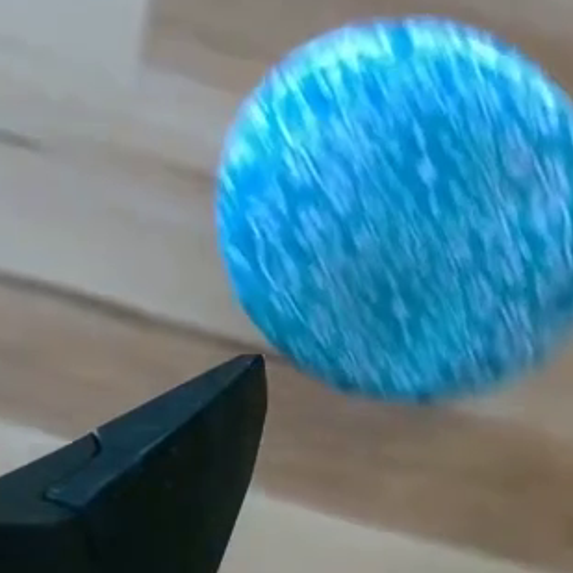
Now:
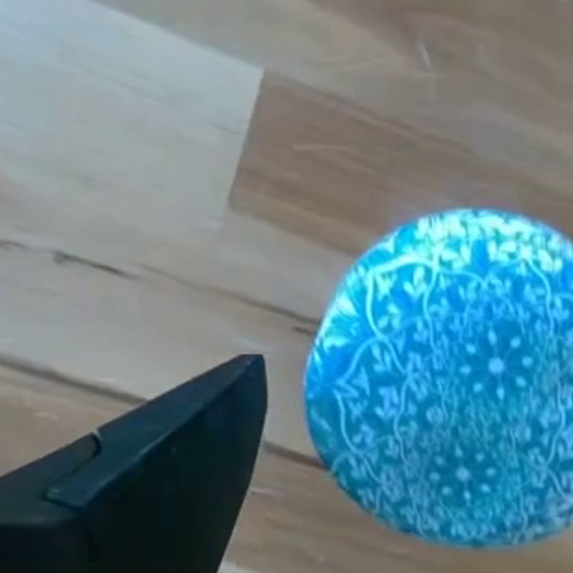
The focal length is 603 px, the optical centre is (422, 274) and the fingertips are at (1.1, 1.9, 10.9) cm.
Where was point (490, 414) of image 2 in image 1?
[426, 235]
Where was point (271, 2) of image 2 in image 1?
out of view
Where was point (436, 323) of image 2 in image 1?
[353, 122]
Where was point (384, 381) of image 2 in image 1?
[304, 203]
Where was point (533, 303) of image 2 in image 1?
[463, 89]
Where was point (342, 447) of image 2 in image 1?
[265, 289]
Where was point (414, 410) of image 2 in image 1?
[340, 237]
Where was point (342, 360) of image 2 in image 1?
[255, 181]
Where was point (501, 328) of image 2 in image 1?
[429, 125]
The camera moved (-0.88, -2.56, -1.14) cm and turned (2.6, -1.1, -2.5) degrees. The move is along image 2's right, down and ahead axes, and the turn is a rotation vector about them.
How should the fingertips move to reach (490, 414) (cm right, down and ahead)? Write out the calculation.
Same point in image 1: (426, 235)
Lens distortion: small
Without the rotation = (426, 235) rotated by (-2.6, 1.1, 2.5) degrees = (439, 263)
Parallax in y = 263 − 414 = -151 px
Pixels from centre = 263 − 274 = -11 px
Depth = (focal length × move down − pixels from centre × move ahead) ÷ parallax = (603 × (-2.56) − (-11) × (-1.14)) ÷ (-151) = (-1543.68 − 12.54) ÷ (-151) = -1556.22 ÷ (-151) = 10.3 cm
Right of the camera = (x − centre x) × depth ÷ focal length = (490 − 422) × 10.3 ÷ 603 = 1.2 cm
Down from the camera = (y − centre y) × depth ÷ focal length = (414 − 274) × 10.3 ÷ 603 = 2.4 cm
From the fingertips = (right, down, depth) − fingertips = (1.2, 2.4, 10.3) − (1.1, 1.9, 10.9) = (0.1, 0.5, -0.6) cm
Would the fingertips close on that exact spot? yes
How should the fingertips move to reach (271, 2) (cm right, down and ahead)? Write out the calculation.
Same point in image 1: out of view, so can't triangulate
Depth by eye ≈ 12.3 cm
Right of the camera = (x − centre x) × depth ÷ focal length = (271 − 422) × 12.3 ÷ 603 = -3.1 cm
Down from the camera = (y − centre y) × depth ÷ focal length = (2 − 274) × 12.3 ÷ 603 = -5.5 cm
From the fingertips = (right, down, depth) − fingertips = (-3.1, -5.5, 12.3) − (1.1, 1.9, 10.9) = (-4.2, -7.4, 1.4) cm
Would the fingertips close on that exact spot? no
